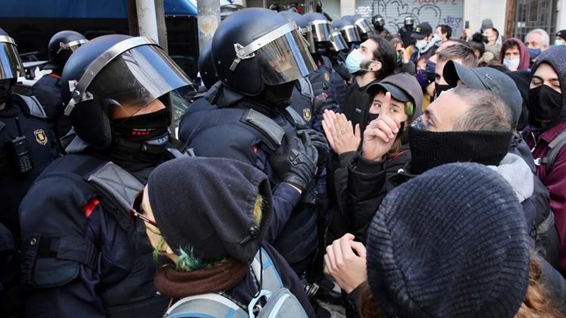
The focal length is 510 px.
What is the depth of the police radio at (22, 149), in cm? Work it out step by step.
Endpoints: (15, 119), (27, 172)
Physical size ≈ 34.6 cm
Size in pixels = √((27 - 15)² + (172 - 119)²) = 54 px
Distance = focal length × physical size / size in pixels = 510 × 34.6 / 54 = 326.8 cm
